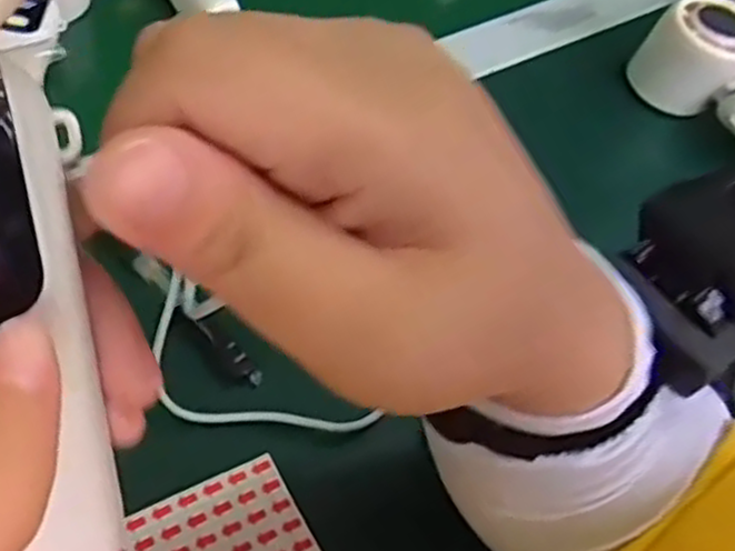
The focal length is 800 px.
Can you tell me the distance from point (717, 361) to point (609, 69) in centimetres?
38.8

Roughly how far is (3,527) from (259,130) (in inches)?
2.64

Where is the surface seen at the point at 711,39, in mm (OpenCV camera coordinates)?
(191, -139, 512)

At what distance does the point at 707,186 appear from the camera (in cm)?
22.3

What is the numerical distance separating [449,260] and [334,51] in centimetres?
3.8

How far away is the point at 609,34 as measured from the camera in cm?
58.1

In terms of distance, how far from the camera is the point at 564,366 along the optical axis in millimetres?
197

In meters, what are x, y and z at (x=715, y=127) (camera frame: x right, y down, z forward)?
(0.201, -0.092, 0.539)

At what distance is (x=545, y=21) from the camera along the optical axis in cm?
58.0

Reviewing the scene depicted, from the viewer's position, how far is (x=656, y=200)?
0.228 m

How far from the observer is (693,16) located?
52.6cm

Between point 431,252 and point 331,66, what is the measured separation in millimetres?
34

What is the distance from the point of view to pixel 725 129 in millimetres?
535

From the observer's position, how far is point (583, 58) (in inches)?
22.27

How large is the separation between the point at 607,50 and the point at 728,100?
8.4 cm

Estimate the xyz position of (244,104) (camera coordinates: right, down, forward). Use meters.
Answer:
(-0.019, -0.026, 0.121)

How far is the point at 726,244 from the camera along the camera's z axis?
0.214 metres

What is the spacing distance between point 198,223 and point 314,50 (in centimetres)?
3.2
